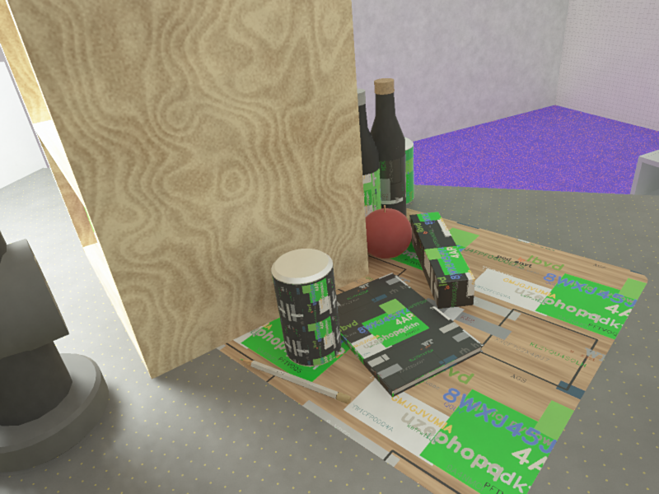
Input: depth from camera for the pencil at 299,381
In centimetres, please.
Output: 53.6
Input: camera to the bottle at 390,146 distance pls
In centimetres, please.
Output: 76.2
Input: Would you say the can at 307,306 sits under 20 cm away from the camera?
Output: No.
